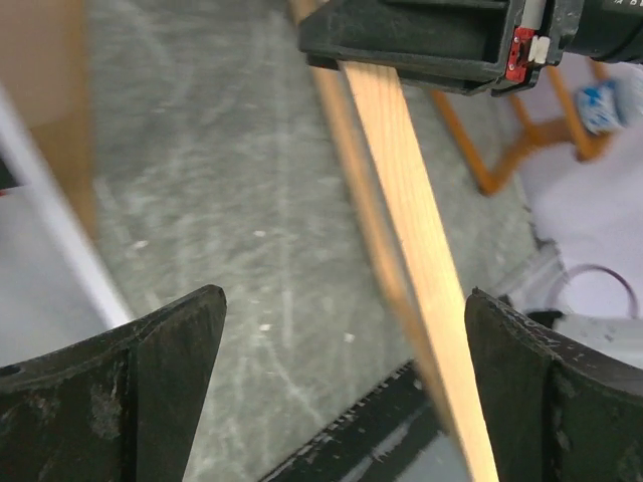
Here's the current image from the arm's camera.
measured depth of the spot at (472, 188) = 25.5 in
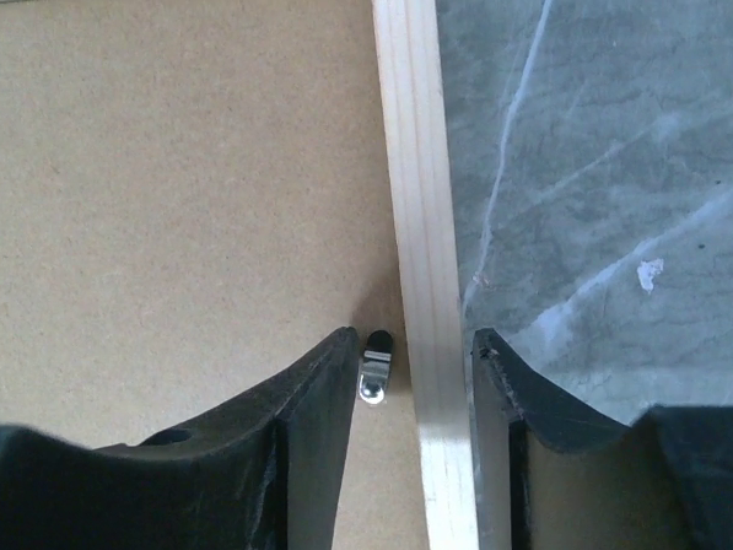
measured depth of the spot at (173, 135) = 6.3 in
